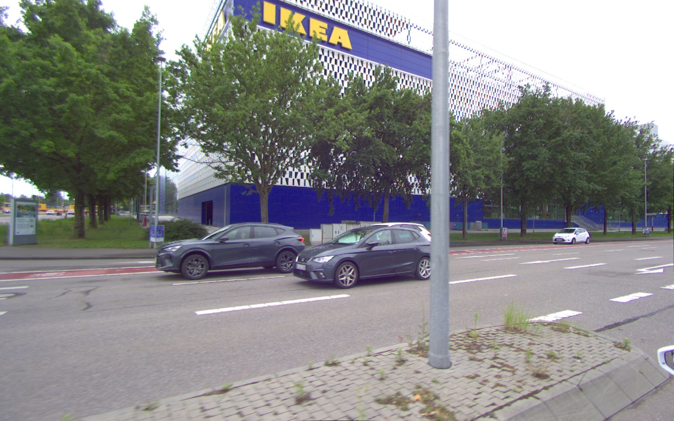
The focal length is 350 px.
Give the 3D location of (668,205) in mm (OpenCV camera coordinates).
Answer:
(56146, -1179, 58900)

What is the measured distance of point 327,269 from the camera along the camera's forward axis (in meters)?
8.02

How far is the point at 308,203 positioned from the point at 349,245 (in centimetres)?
3216

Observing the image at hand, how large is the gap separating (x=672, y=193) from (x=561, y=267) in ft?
229

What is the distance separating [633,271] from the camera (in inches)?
404

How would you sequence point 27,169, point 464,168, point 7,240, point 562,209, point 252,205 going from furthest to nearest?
point 562,209 > point 252,205 > point 464,168 > point 27,169 > point 7,240

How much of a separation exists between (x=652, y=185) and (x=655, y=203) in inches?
473

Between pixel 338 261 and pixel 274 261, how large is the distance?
3371 millimetres

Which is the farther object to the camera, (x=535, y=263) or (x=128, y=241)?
(x=128, y=241)

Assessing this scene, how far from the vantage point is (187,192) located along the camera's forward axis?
5889 centimetres

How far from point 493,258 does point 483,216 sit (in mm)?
46438

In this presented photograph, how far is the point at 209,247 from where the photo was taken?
9515mm

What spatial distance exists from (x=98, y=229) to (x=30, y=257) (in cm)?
1637

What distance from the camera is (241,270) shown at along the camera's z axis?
10531mm

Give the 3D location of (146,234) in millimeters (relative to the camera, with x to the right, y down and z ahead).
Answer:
(-12635, 1328, 22620)

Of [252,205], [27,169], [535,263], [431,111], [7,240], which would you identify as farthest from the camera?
[252,205]

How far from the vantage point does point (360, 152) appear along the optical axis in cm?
2346

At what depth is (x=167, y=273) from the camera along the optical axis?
1002 centimetres

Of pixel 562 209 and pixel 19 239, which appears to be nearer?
pixel 19 239

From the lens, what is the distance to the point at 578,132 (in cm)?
3455

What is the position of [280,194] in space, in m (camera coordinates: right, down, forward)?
(-6.57, -1.97, 38.33)

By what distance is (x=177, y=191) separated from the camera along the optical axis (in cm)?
6985

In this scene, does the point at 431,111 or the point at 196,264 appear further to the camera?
the point at 196,264
